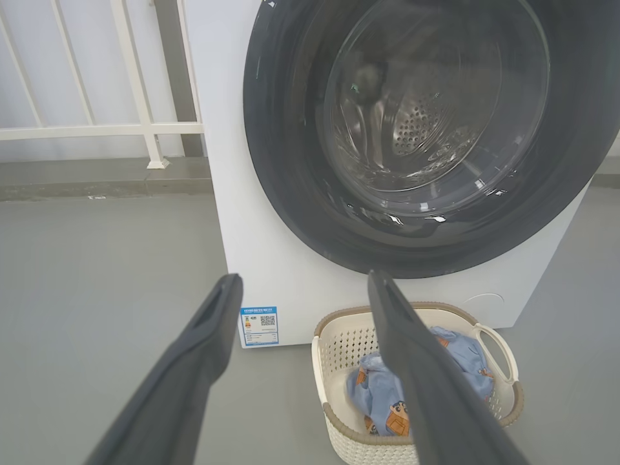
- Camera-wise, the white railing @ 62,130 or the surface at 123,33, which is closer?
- The surface at 123,33
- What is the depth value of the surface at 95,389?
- 56.2 centimeters
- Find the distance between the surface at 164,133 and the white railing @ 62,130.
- 32.3 centimeters
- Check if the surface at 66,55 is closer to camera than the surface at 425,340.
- No
